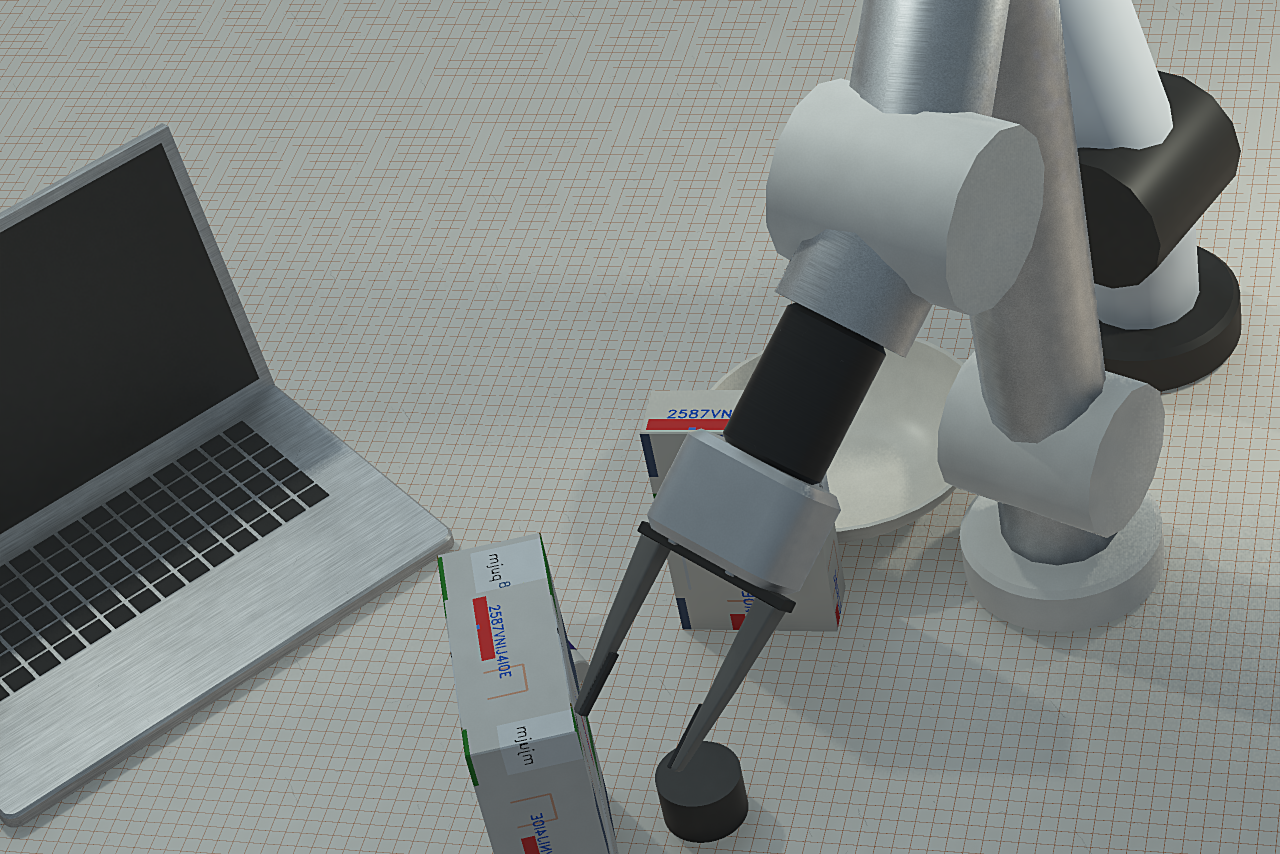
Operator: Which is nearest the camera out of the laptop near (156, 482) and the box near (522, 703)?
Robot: The box.
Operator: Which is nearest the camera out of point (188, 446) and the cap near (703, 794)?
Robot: The cap near (703, 794).
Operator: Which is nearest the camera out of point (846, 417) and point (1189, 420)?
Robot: Point (846, 417).
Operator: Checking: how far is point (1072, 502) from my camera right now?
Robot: 1.75 m.
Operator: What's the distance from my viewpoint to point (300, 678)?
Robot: 1.90 m.
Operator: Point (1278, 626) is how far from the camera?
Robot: 1.80 m.
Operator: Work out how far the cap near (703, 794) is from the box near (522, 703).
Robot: 0.21 m.
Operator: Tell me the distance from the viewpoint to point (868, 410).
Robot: 1.99 m.
